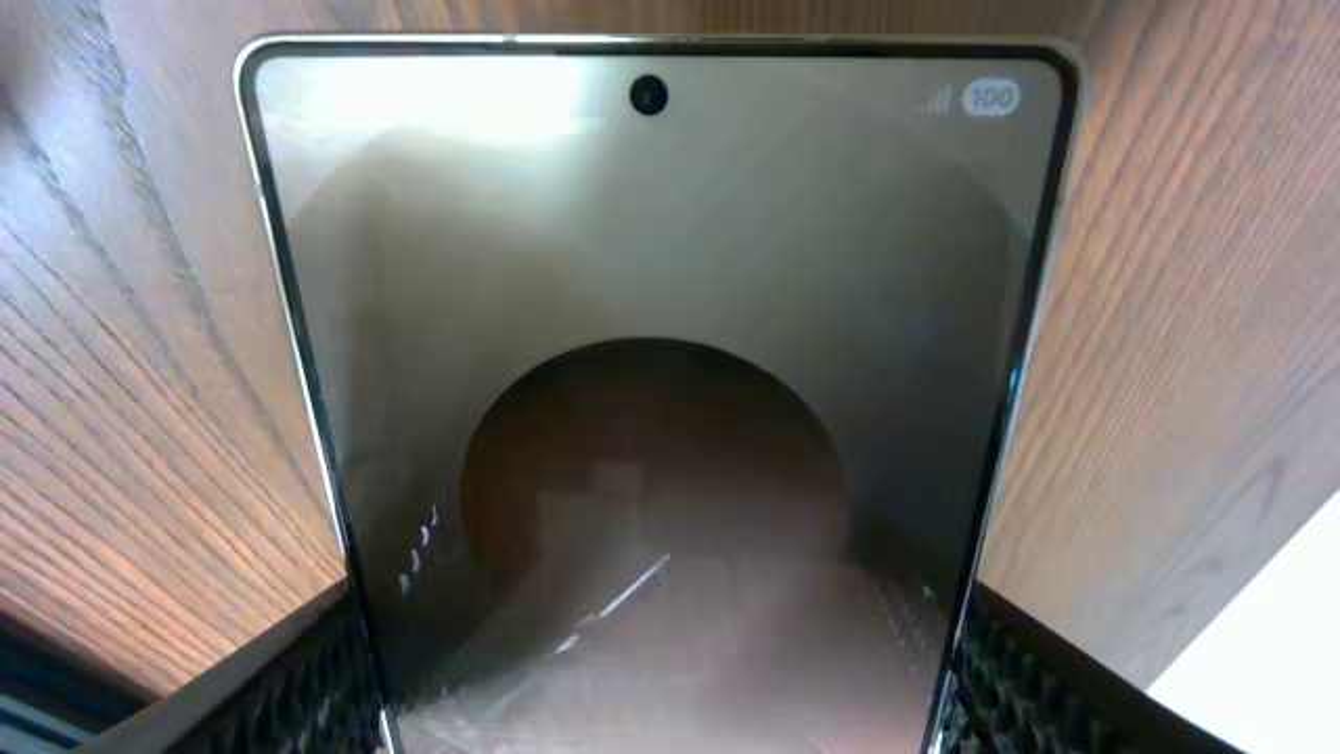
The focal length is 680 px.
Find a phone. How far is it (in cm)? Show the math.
Position in the image: (662, 254)
Edges: (307, 392), (1019, 396)
Size in pixels = sqrt((1019 - 307)^2 + (396 - 392)^2) = 712 px
Actual size: about 7.9 cm
Distance = focal length * actual size / size in pixels = 680 * 7.9 / 712 = 7.5 cm
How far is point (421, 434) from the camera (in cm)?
7.8
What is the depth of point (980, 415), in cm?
7.7
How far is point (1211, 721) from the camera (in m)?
0.738
